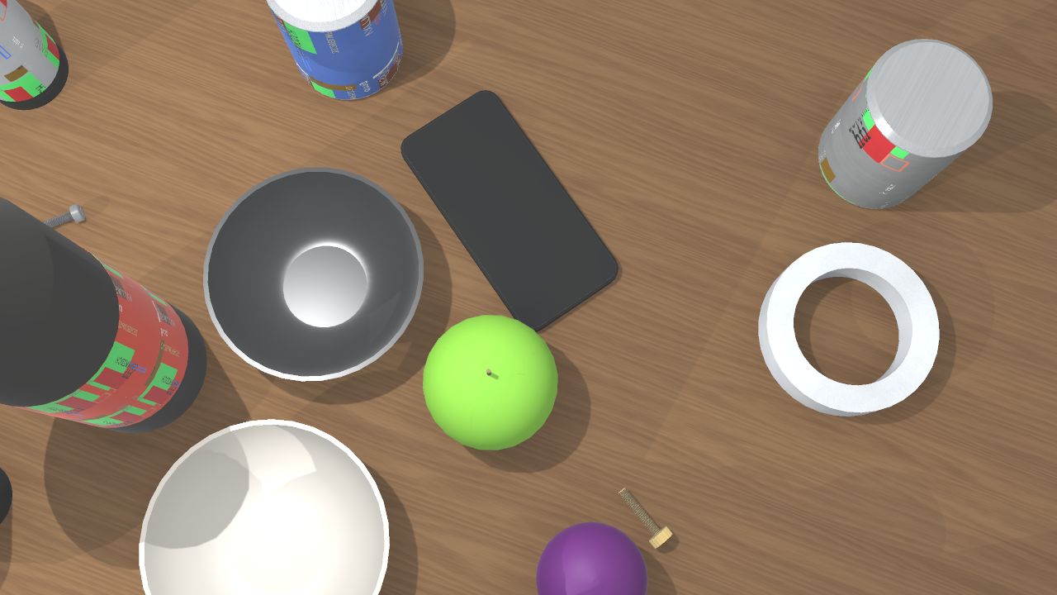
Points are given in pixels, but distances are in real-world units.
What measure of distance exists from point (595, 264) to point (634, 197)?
57 millimetres

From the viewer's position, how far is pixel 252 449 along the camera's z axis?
65.4cm

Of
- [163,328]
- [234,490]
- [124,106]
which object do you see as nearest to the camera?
[163,328]

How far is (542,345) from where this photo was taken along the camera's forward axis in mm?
636

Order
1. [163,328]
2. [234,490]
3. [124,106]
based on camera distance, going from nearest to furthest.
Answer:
1. [163,328]
2. [234,490]
3. [124,106]

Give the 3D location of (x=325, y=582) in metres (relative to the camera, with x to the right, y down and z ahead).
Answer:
(-0.126, 0.176, 0.653)

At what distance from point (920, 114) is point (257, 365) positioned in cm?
42.0

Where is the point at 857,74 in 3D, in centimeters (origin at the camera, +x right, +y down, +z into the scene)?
(22.9, -15.5, 73.4)

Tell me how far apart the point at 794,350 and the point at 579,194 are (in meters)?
0.176

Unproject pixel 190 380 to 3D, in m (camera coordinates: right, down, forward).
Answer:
(-0.211, 0.052, 0.658)

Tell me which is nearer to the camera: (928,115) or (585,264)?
(928,115)

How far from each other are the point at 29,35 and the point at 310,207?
0.675 ft

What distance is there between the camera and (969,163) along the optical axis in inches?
28.39

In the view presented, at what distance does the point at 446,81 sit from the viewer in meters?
0.729

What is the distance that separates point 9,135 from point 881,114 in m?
0.568

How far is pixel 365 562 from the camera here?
0.642 meters

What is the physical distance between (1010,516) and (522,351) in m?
0.333

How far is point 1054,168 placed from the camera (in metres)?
0.721

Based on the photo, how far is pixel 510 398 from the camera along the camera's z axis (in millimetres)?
610

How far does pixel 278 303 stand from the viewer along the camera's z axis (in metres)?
0.690

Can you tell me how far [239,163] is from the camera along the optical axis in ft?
2.347

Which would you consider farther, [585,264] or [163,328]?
[585,264]

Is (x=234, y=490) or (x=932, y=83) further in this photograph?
(x=234, y=490)
